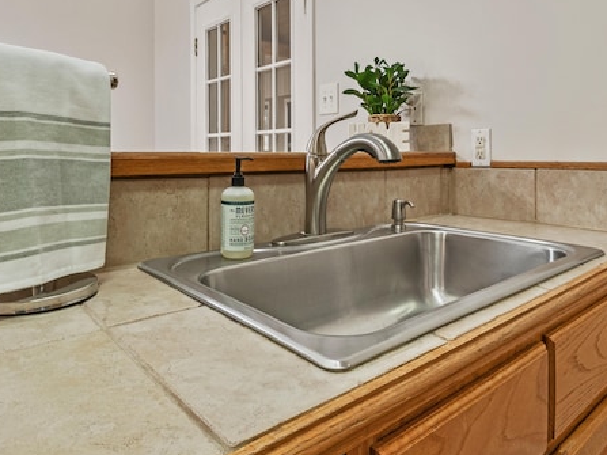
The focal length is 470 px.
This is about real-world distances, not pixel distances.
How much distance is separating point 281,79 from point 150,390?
2.01 meters

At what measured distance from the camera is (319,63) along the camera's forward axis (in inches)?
76.4

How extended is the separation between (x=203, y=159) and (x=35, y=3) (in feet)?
8.08

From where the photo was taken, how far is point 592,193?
1139mm

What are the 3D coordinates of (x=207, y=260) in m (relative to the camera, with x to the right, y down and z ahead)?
(-0.17, 0.06, 0.83)

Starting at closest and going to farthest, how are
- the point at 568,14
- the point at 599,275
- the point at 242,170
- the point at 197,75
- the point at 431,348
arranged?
the point at 431,348
the point at 599,275
the point at 242,170
the point at 568,14
the point at 197,75

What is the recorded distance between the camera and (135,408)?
362mm

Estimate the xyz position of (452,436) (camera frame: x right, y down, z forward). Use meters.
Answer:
(0.15, 0.20, 0.47)

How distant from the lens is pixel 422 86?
1492mm

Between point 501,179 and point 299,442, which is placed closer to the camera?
point 299,442

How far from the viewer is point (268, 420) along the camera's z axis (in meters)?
0.34

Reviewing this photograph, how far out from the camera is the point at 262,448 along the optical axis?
1.03ft

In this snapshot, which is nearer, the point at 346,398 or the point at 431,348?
the point at 346,398

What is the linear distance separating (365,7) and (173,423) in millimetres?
1680

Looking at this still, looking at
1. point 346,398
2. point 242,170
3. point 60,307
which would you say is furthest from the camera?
point 242,170

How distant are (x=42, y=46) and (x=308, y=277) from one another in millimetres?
2601

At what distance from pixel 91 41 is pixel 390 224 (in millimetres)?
2489

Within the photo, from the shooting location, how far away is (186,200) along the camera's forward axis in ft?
2.86

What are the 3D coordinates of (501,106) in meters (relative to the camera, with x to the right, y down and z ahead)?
(0.57, -0.35, 1.31)

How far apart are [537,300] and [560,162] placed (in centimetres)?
76

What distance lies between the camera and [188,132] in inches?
115

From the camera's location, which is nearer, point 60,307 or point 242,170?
point 60,307

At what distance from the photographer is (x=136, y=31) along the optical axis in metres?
3.02
